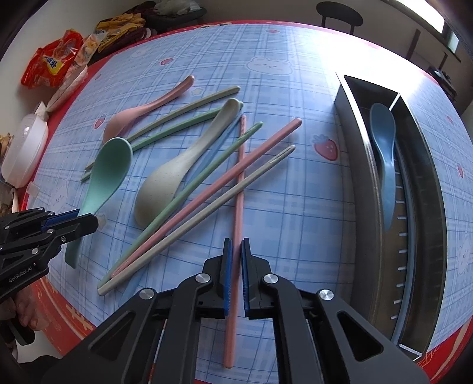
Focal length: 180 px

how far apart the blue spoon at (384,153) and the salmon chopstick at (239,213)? About 0.148 m.
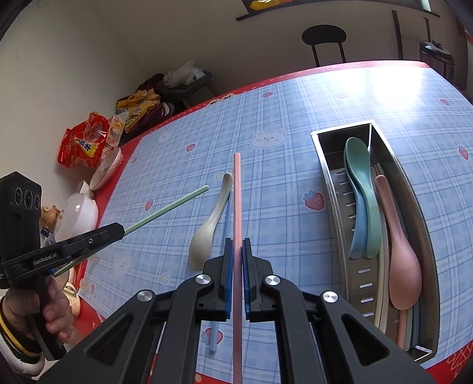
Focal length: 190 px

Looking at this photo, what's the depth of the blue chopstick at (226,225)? About 0.257 m.
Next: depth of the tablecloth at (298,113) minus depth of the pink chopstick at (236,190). About 0.181 m.
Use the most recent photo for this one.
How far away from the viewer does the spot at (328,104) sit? About 0.304 m.
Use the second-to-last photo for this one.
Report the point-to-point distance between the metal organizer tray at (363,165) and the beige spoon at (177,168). About 0.150 m.
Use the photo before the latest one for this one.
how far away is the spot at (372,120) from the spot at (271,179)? About 0.132 m.
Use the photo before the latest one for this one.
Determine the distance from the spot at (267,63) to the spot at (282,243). About 0.235 m.
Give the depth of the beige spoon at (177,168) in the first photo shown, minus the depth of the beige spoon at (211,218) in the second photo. -0.116 m.
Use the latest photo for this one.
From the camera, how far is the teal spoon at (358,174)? About 0.187 m.
